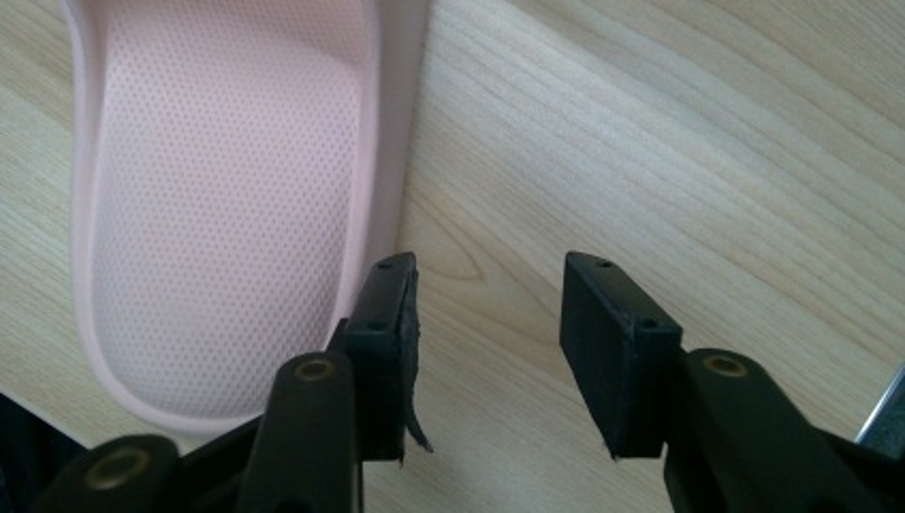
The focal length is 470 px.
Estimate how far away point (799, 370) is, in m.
0.16
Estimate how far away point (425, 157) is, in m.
0.16
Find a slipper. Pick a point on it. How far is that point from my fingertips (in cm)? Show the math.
Where the fingertips would meet: at (488, 283), depth ≈ 11.2 cm
Slipper: at (246, 97), depth ≈ 12.7 cm
Ahead = object depth - fingertip depth = 12.7 - 11.2 = 1.5 cm
Right of the fingertips ≈ -6.5 cm
Down from the fingertips ≈ -5.0 cm
Straight-line distance = √(ahead² + right² + down²) = √(1.5² + (-6.5)² + (-5.0)²) = 8.3 cm
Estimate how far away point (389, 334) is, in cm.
7.2
